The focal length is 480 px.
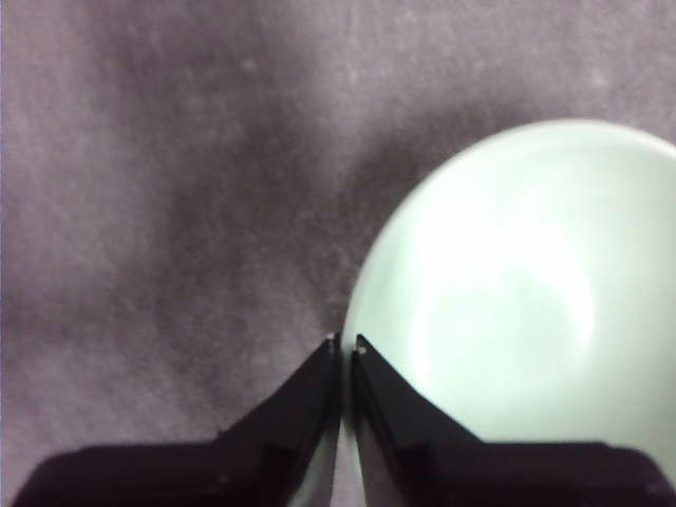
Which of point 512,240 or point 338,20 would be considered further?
point 338,20

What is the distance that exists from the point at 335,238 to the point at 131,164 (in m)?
0.080

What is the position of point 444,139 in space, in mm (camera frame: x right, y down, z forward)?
(41, -48, 201)

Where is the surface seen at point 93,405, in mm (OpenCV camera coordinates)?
(-87, 52, 167)

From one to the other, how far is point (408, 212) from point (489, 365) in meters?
0.076

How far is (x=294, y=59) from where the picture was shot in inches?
7.59

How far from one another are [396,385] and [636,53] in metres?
0.215

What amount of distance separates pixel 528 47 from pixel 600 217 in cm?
9.6

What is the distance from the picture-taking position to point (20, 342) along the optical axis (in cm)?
16.4

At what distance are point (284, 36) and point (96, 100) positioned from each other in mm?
75

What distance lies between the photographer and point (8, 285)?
0.165 metres

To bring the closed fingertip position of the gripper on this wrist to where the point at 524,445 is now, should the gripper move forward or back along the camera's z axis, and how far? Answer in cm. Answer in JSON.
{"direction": "back", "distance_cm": 7.5}

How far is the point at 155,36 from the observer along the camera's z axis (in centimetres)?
18.3

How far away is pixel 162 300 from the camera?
0.174 metres

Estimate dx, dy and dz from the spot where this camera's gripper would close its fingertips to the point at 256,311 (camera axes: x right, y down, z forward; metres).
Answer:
(-0.034, -0.005, 0.047)

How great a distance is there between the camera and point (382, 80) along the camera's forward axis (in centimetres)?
19.9

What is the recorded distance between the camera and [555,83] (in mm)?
214

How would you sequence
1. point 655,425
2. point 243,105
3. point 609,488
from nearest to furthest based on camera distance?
1. point 609,488
2. point 655,425
3. point 243,105

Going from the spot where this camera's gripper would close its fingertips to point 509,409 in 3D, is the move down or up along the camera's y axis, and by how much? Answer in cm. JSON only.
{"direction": "down", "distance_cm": 2.9}

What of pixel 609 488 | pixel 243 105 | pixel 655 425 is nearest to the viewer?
pixel 609 488

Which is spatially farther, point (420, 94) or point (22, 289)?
point (420, 94)

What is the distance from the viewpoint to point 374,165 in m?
0.194

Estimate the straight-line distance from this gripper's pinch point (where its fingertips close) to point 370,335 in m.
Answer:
0.019

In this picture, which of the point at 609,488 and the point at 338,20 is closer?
the point at 609,488

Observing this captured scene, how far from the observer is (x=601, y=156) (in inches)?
5.57

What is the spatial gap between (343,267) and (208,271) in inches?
2.01

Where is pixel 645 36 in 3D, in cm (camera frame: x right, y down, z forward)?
(14.2, -10.3, 22.7)
